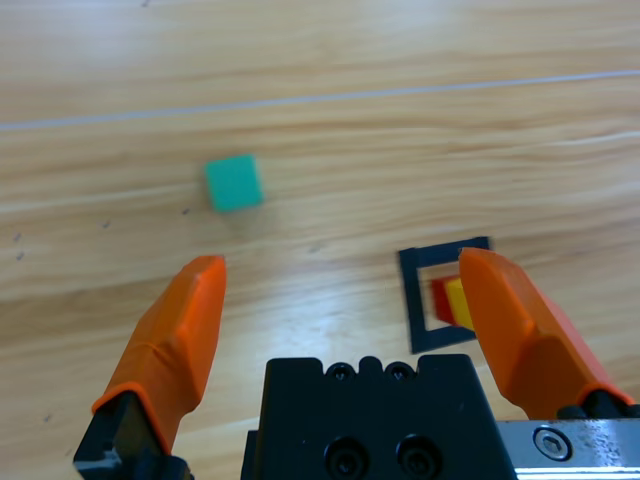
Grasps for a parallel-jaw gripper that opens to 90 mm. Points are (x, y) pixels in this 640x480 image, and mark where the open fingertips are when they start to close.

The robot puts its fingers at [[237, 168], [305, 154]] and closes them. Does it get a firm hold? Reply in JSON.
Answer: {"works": false, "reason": "finger_hits_object"}

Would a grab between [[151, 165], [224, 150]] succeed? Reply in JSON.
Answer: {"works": false, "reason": "slips"}

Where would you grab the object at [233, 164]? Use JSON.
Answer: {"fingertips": [[199, 195], [270, 181]]}

